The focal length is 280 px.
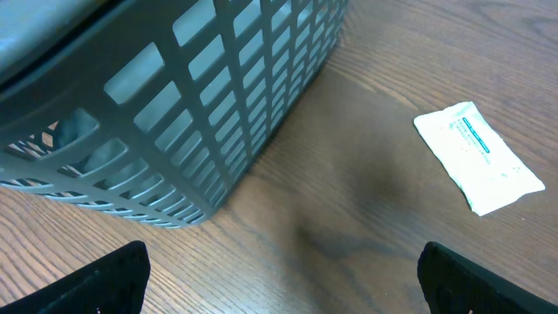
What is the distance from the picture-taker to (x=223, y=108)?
18.9cm

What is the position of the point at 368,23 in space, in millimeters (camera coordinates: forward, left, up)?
(450, -139, 214)

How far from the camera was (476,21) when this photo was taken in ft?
1.451

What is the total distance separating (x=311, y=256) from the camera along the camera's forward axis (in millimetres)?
298

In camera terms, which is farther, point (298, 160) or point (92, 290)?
point (298, 160)

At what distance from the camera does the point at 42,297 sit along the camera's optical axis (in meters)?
0.060

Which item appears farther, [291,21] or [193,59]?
[291,21]

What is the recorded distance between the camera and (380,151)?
34.7 centimetres

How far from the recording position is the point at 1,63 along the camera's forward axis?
0.072 m

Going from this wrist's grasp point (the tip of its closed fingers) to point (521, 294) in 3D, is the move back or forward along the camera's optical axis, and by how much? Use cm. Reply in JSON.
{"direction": "back", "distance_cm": 3.5}

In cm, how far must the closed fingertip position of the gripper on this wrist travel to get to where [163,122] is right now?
9.1

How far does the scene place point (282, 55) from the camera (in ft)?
0.744

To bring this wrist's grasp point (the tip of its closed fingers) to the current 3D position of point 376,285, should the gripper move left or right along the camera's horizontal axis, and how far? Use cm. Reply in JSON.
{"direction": "right", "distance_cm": 9.6}

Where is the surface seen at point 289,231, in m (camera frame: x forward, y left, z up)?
(0.310, -0.008, -0.081)

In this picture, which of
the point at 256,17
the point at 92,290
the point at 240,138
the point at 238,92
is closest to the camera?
the point at 92,290

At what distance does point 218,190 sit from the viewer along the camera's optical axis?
270 mm

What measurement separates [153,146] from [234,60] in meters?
0.068

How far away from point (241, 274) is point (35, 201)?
27.0cm

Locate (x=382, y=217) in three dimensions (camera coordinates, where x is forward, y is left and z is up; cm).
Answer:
(31.2, -11.1, -6.7)

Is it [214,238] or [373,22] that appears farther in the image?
[373,22]

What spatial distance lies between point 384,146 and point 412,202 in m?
0.076

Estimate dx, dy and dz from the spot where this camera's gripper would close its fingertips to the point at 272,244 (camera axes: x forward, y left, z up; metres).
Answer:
(0.210, 0.009, -0.060)

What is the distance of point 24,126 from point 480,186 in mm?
380

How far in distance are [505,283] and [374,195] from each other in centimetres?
26.5

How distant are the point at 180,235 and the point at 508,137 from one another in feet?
1.354

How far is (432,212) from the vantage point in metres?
0.312

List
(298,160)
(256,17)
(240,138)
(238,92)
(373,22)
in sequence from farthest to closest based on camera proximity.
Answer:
(373,22)
(298,160)
(240,138)
(238,92)
(256,17)
